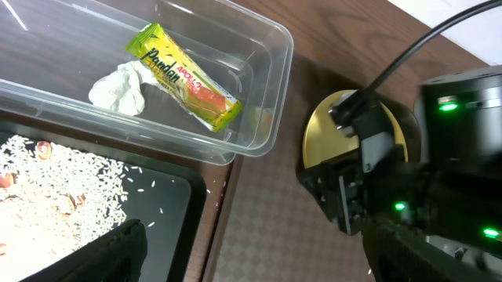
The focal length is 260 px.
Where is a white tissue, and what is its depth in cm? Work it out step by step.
Pixel: (115, 95)
Endpoints: (107, 76), (144, 102)
Size in pixels = sqrt((144 - 107)^2 + (102 - 76)^2) = 45 px
Real size ≈ 4.3 cm
Distance from the camera = focal length * real size / size in pixels = 260 * 4.3 / 45 = 24.8 cm
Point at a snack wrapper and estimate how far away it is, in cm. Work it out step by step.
Pixel: (201, 96)
Endpoints: (137, 34), (229, 121)
Size in pixels = sqrt((229 - 137)^2 + (121 - 34)^2) = 127 px
Real size ≈ 13.4 cm
Distance from the camera = focal length * real size / size in pixels = 260 * 13.4 / 127 = 27.4 cm
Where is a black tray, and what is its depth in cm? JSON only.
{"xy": [178, 195], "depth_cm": 28.8}
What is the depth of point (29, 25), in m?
0.262
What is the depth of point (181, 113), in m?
0.294
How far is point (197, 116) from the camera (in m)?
0.288
